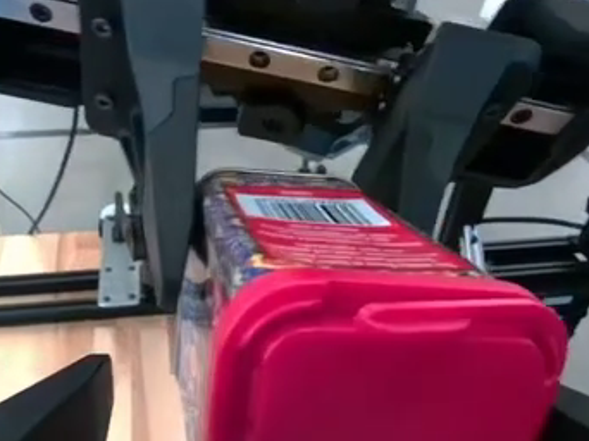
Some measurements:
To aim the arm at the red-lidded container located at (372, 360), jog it 0in right and 1in up.
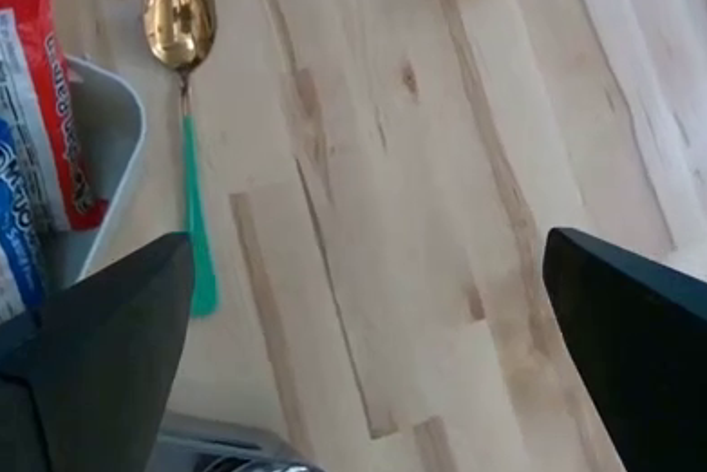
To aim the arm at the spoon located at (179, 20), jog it 4in left and 1in up.
